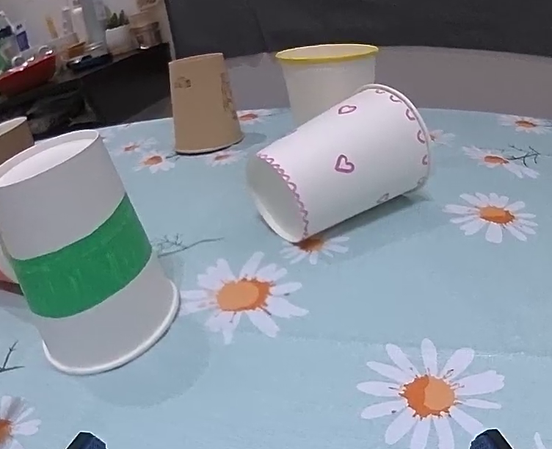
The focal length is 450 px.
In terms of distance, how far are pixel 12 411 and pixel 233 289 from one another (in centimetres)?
12.3

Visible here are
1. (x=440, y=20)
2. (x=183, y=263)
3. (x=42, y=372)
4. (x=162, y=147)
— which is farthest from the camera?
(x=440, y=20)

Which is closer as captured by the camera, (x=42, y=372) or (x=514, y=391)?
(x=514, y=391)

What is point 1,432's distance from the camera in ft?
0.510

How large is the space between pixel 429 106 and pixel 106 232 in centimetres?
92.1

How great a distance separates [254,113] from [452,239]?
33.0 centimetres

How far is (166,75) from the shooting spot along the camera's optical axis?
1.078m

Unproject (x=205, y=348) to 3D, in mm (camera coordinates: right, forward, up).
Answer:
(-30, 188, -53)

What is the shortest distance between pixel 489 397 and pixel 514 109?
926 millimetres

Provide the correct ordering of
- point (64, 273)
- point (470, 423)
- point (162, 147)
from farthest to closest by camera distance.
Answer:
point (162, 147)
point (64, 273)
point (470, 423)

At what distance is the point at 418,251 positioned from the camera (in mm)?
231

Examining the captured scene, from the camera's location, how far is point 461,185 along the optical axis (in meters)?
0.296

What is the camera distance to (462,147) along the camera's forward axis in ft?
1.185

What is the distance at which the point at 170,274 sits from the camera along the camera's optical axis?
0.798 feet

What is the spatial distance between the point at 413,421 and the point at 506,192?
20.3 centimetres

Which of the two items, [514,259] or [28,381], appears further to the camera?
[514,259]

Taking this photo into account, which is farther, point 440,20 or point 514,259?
point 440,20

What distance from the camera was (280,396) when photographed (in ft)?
0.524

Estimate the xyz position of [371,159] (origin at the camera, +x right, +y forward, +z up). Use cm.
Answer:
(5.0, 23.6, 3.6)

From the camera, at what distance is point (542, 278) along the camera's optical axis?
0.651 ft

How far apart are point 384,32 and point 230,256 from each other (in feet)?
2.731

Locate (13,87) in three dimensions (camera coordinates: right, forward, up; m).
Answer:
(-0.627, 0.934, 0.363)

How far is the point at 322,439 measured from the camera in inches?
5.52
